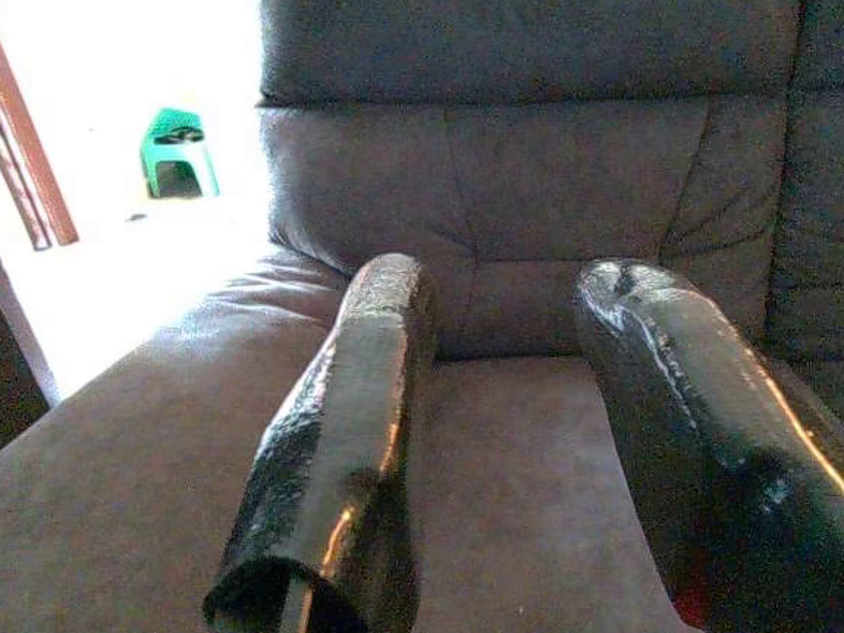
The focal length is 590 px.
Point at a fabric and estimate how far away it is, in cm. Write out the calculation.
Location: (389, 19)
Edges: (263, 21), (796, 21)
Size in pixels = 796 - 263 = 533 px
Real size ≈ 62.6 cm
Depth = focal length * real size / size in pixels = 590 * 62.6 / 533 = 69.3 cm
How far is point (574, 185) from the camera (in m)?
0.71
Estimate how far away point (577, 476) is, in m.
0.54
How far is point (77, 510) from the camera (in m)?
0.39
